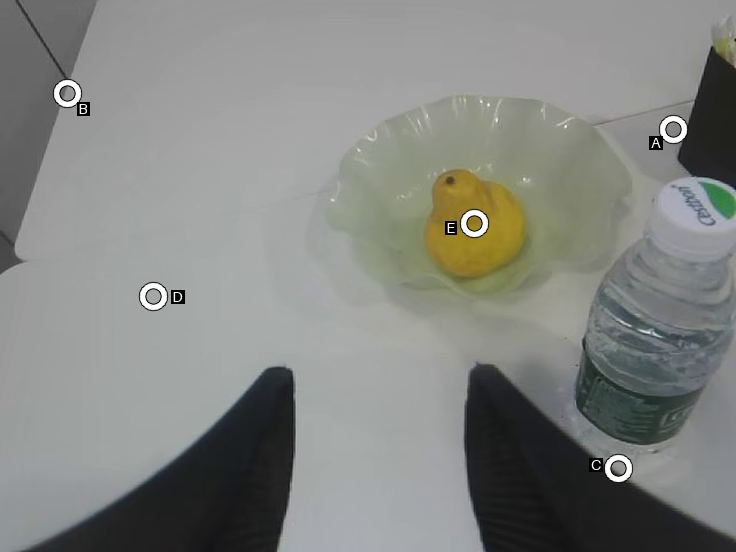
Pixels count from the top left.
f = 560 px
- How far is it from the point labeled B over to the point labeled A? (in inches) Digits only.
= 27.4
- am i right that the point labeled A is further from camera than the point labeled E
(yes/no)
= Yes
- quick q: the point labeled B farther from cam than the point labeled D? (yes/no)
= Yes
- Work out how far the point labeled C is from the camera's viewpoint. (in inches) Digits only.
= 12.9
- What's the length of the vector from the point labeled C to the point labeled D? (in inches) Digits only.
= 14.4
